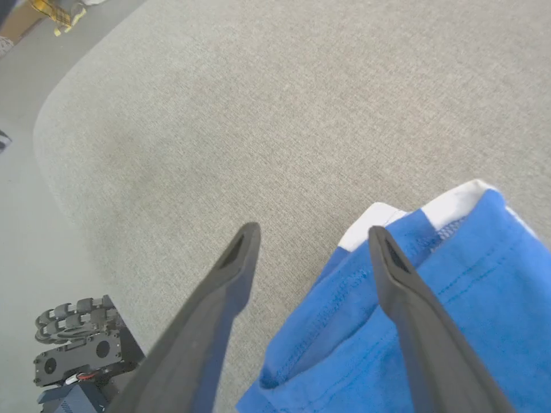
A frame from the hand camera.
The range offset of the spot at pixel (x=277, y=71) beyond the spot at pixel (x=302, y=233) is 53 mm.
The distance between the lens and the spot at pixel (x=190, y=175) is 253 mm.
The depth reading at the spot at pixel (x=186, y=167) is 258 mm.
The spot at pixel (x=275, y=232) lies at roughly 210 mm from the camera.
